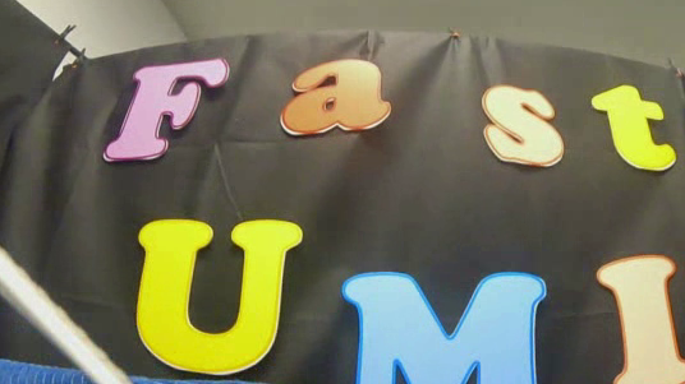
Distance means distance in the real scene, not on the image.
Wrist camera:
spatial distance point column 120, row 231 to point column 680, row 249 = 1065 mm
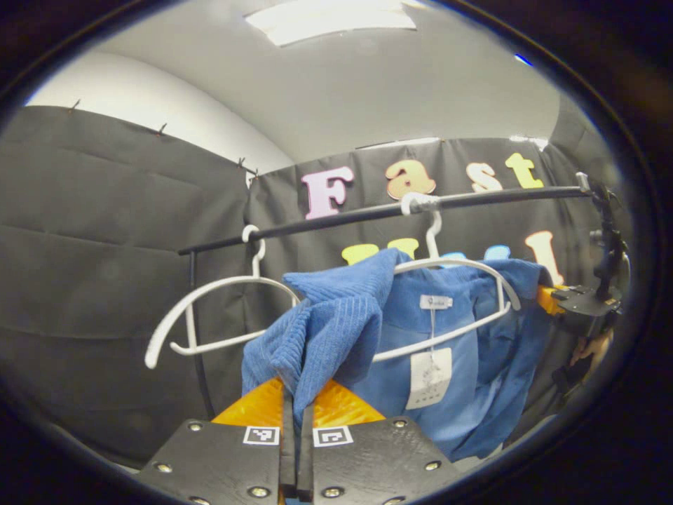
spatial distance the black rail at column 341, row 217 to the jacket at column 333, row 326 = 217 mm
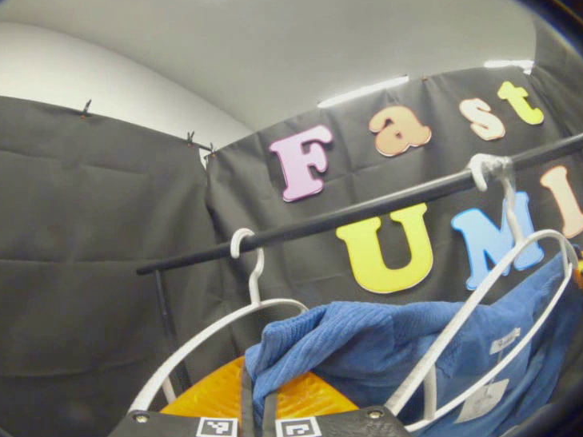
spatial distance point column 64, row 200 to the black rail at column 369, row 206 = 885 mm
